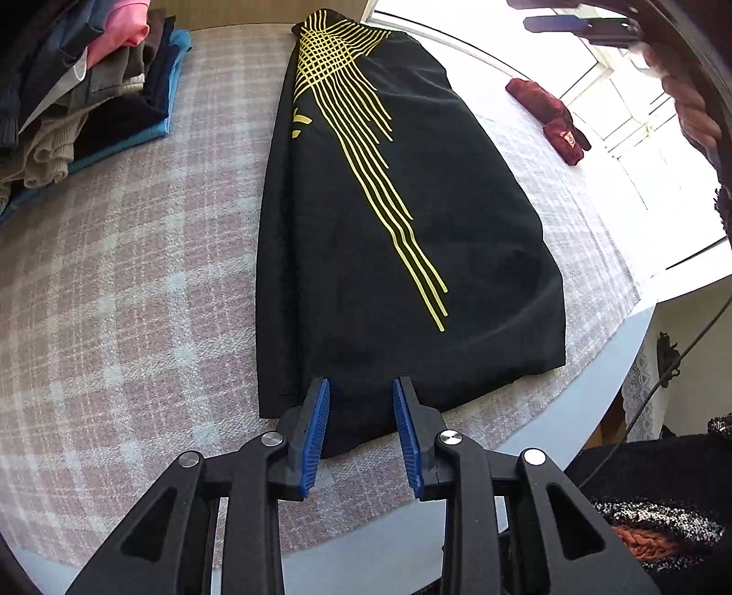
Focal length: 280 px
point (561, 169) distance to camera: 32.2 centimetres.
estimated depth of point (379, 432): 12.3 centimetres.
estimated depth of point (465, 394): 14.2 centimetres.
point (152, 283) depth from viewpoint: 10.7 centimetres.
